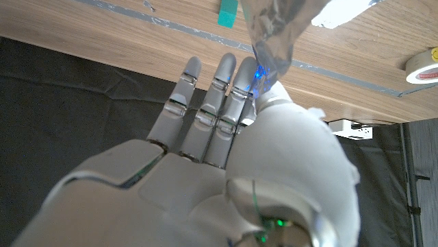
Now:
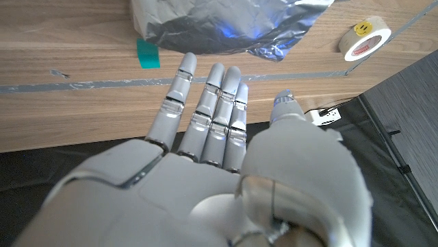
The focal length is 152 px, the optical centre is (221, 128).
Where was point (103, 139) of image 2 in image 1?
[153, 75]
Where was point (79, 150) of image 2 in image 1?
[132, 77]
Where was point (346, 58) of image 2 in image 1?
[408, 79]
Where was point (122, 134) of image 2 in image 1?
[168, 76]
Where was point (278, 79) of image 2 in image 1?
[328, 76]
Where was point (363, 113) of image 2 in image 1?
[397, 143]
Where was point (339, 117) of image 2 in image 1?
[370, 137]
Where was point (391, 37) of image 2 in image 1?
out of view
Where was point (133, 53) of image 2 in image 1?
[213, 7]
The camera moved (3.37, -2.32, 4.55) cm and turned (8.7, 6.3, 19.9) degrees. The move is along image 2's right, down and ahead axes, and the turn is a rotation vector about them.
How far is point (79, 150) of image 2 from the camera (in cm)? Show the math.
Match in image 1: (132, 77)
Lens distortion: small
With the camera's turn undone = (132, 77) rotated by (-8.7, -6.3, -19.9) degrees = (102, 136)
Shift in x = 102 − 79 = 23 px
Pixels from centre = 102 − 221 = -119 px
Depth = (focal length × move right − pixels from centre × move ahead) / shift = (152 × 3.37 − (-119) × 4.55) / 23 = (512.24 − (-541.45)) / 23 = 1053.69 / 23 = 45.8 cm
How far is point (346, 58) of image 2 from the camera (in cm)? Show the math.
Match in image 1: (408, 79)
Lens distortion: small, but non-square pixels can throw off triangulation
Estimated depth ≈ 29.5 cm
